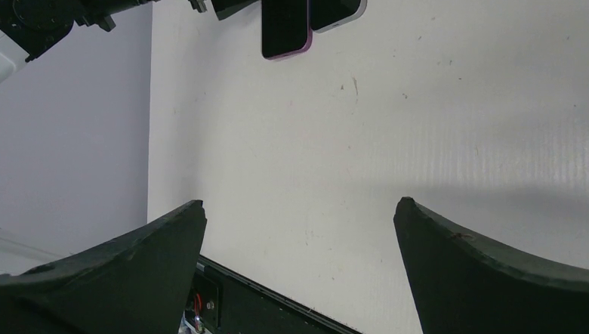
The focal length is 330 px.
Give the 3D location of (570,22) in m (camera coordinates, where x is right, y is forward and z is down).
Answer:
(0.164, 0.187, -0.086)

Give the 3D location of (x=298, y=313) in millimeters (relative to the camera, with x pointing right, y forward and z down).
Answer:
(5, 366, 165)

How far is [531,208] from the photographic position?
0.201m

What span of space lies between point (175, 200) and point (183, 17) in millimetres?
361

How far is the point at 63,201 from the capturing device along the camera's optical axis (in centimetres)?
70.4

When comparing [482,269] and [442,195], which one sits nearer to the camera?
[482,269]

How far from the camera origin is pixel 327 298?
333mm

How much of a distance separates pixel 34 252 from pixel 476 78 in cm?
83.6

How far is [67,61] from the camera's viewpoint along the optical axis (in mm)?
700

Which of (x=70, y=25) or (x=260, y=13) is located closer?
(x=70, y=25)

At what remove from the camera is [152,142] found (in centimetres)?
75.9

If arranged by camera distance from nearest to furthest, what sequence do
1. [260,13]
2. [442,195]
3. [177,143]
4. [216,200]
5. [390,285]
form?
1. [442,195]
2. [390,285]
3. [260,13]
4. [216,200]
5. [177,143]

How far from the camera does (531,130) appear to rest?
201 mm

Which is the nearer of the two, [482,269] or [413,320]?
[482,269]

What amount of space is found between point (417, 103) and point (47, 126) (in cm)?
74.2

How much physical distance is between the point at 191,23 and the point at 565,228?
62.5cm

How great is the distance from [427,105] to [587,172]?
0.110m

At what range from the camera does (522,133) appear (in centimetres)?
20.5

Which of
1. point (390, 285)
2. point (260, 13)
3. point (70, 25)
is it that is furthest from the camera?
point (260, 13)

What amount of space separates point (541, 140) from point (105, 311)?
0.780 ft

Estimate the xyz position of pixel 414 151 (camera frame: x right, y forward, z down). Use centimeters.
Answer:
(9.8, 26.3, -1.3)

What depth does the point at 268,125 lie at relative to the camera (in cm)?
41.6

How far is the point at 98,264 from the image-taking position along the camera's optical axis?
77 millimetres
